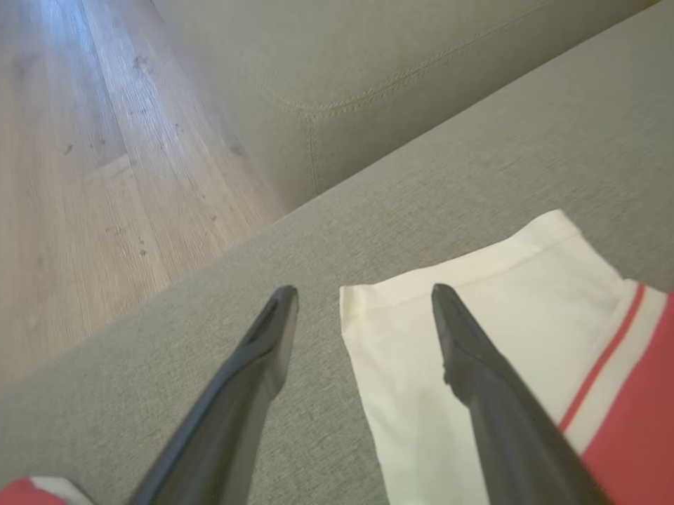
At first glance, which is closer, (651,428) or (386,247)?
(651,428)

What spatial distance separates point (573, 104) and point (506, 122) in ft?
0.167

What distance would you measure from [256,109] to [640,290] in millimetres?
399

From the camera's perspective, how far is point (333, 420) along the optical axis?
0.166m

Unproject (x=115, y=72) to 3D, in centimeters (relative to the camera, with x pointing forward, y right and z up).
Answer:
(111.4, -68.7, 56.0)

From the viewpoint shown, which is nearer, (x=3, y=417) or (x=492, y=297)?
(x=492, y=297)

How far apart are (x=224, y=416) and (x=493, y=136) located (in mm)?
257

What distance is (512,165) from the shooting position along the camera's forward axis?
0.224m

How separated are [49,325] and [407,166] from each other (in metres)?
0.791

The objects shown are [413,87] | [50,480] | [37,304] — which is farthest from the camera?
[37,304]

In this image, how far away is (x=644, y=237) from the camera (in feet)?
0.573

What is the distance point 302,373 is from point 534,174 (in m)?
0.190

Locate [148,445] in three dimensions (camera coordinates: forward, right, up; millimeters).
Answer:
(183, -101, -103)

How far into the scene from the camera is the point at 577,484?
0.048 meters

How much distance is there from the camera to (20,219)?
0.863m

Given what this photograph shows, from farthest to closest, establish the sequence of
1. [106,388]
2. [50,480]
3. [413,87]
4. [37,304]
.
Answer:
[37,304]
[413,87]
[106,388]
[50,480]

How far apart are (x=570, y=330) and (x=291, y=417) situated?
14.4 cm

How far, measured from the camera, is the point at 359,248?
219 mm

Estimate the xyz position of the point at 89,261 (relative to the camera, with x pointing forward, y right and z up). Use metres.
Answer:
(0.756, -0.525, -0.021)

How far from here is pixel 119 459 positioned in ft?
0.601

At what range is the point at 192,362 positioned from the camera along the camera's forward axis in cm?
20.4

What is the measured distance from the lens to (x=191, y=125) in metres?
0.914

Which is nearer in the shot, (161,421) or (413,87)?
(161,421)
